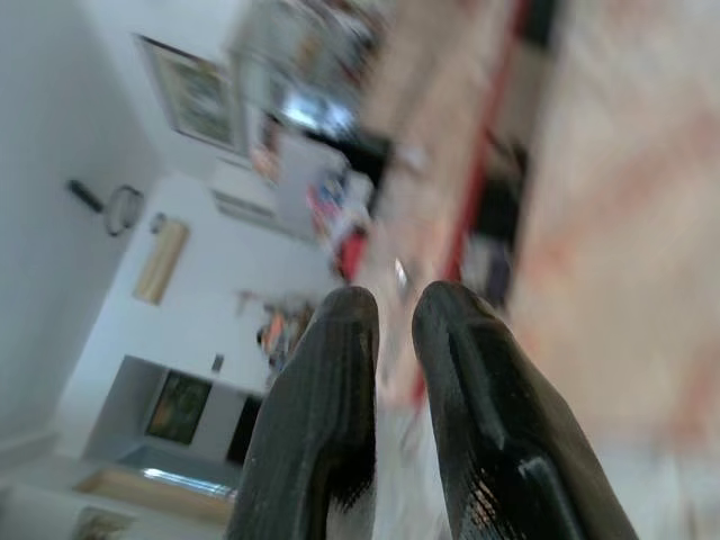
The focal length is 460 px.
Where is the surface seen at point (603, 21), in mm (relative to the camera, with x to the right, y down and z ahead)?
(224, -234, 434)

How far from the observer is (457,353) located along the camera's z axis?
0.070 metres

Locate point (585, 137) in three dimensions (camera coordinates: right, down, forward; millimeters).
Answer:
(175, -105, 366)

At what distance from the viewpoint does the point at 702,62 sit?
265 millimetres

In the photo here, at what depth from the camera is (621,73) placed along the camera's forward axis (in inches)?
13.88

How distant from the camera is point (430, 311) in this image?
87mm

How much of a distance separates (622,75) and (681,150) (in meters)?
0.129

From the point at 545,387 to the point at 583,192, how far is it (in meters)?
0.306

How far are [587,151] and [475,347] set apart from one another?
1.112 feet

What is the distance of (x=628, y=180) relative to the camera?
28.7 centimetres

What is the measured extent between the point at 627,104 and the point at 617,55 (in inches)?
2.95

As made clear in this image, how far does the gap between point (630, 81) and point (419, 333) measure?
0.336 meters

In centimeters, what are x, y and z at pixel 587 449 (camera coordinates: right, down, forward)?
(3.0, 2.4, 6.2)

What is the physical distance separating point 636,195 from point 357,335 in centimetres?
26.3

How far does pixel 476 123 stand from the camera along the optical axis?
0.858m

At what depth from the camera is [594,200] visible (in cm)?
31.4

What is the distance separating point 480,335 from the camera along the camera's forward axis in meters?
0.071

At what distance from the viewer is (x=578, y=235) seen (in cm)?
31.6
